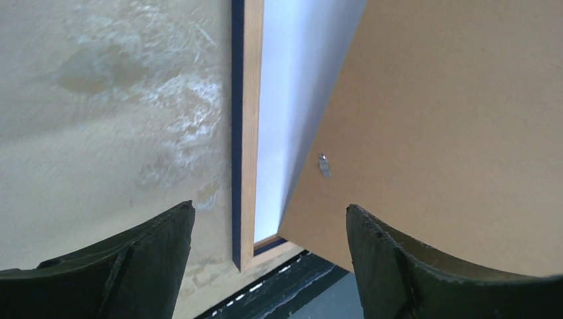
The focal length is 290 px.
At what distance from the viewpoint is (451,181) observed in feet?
0.741

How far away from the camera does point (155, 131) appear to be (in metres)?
0.203

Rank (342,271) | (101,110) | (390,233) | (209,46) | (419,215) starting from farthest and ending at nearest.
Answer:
1. (342,271)
2. (419,215)
3. (209,46)
4. (101,110)
5. (390,233)

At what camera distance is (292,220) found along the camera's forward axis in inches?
12.67

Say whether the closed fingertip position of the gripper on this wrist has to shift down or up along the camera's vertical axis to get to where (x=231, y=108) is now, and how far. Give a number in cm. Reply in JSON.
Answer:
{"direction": "up", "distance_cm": 6.8}

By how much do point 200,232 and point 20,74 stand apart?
17.3cm

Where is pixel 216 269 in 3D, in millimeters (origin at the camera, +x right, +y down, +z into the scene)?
(-74, 113, 300)

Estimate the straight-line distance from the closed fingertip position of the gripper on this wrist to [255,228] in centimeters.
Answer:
16.6

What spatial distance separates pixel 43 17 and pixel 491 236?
32.6 cm

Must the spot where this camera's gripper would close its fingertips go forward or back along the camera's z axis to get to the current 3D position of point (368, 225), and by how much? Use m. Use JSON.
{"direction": "back", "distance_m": 0.035}

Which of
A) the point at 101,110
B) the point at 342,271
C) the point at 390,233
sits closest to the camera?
the point at 390,233

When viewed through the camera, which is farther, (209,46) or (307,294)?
(307,294)

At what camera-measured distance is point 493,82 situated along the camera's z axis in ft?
0.635

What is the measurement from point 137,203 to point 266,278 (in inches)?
8.31

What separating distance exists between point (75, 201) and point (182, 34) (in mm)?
133

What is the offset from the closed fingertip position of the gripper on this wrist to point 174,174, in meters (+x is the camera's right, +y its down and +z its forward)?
(-0.080, -0.014, 0.078)

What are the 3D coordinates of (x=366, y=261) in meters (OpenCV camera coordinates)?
(0.032, 0.040, 0.114)

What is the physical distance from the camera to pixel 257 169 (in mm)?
275

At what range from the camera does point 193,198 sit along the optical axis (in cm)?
24.6

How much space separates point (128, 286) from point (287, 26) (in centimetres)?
21.2

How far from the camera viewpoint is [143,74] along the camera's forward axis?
0.601 feet

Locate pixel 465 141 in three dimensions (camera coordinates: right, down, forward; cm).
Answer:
(13.5, -1.5, 21.3)

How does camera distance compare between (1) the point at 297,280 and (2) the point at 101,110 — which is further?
(1) the point at 297,280

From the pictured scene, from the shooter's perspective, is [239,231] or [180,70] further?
[239,231]

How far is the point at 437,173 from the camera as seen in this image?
22.9 centimetres

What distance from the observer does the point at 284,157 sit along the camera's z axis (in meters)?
0.290

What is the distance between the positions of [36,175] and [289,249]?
24.7 centimetres
